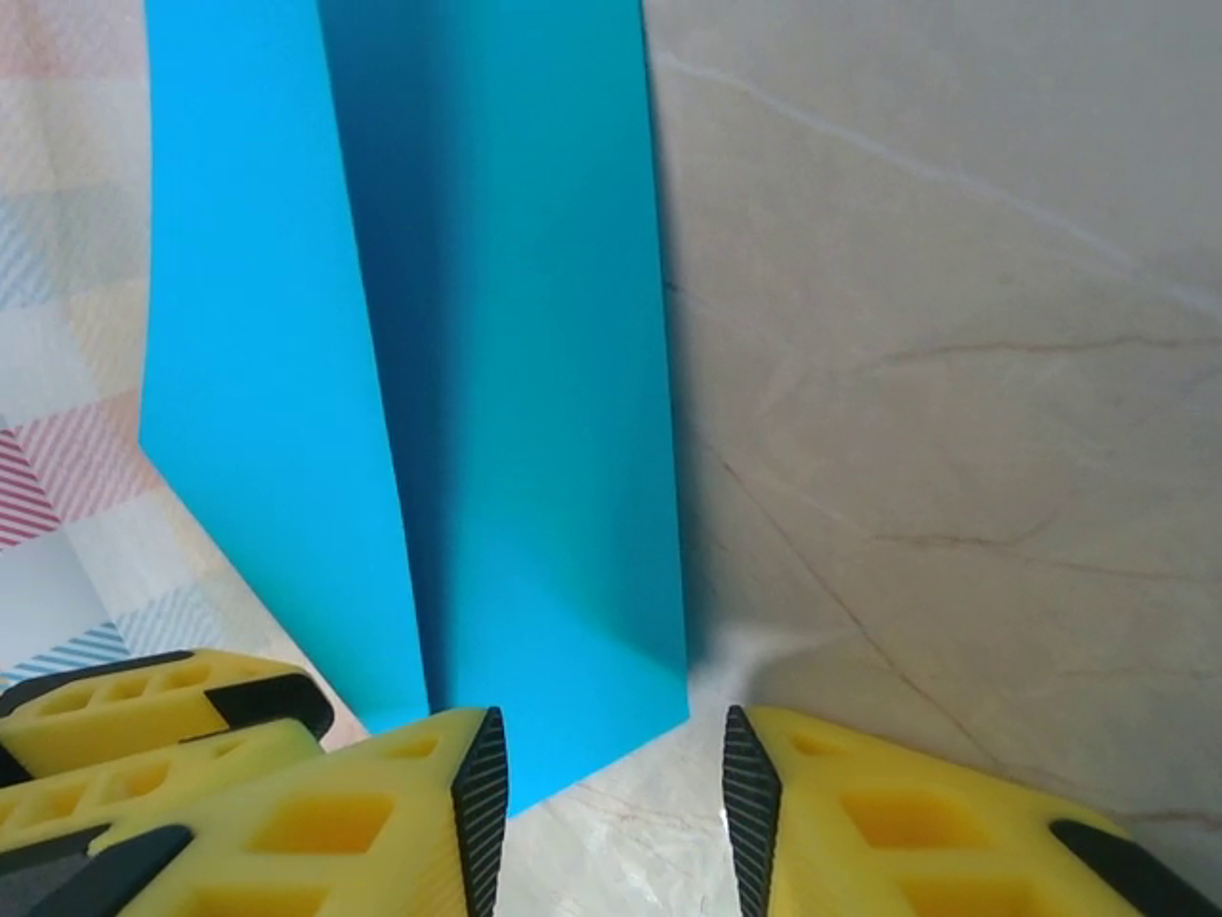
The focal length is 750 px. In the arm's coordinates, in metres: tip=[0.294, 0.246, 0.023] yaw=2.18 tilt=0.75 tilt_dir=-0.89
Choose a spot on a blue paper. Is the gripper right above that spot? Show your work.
Blue paper: at (499, 144)
Going straight down, the gripper lands at: (670, 695)
Error right in the image ~ -0.022 m
Error up in the image ~ 0.066 m
Image right, in the arm's axes = (cos(yaw), sin(yaw)) = (cos(2.18), sin(2.18)) = (-0.572, 0.820)
Image up, in the arm's axes = (-sin(yaw), cos(yaw)) = (-0.820, -0.572)
Move = error right * image right + error up * image up = -0.022 * (-0.572, 0.820) + 0.066 * (-0.820, -0.572) = (-0.042, -0.056) m
Target = tip + move = (0.294, 0.246) + (-0.042, -0.056) = (0.252, 0.190) m
Distance to move = sqrt((-0.042)**2 + (-0.056)**2) = 0.070 m
Lined up (within 0.02 m)? 0.070 >= 0.02, so no
